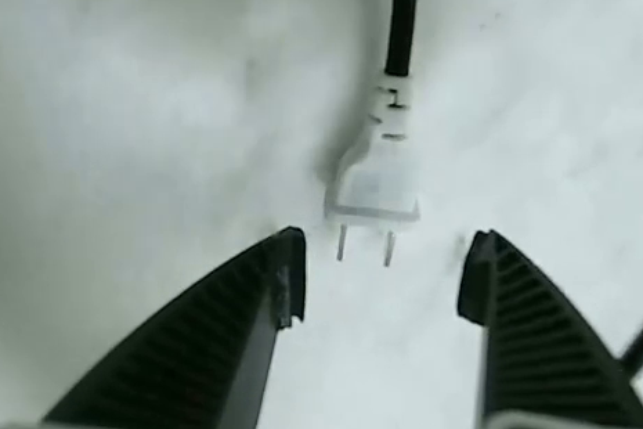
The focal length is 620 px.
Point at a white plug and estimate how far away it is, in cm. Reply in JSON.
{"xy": [372, 194], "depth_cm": 15.7}
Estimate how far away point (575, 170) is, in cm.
15.8
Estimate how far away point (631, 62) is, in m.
0.145
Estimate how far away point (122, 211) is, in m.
0.171
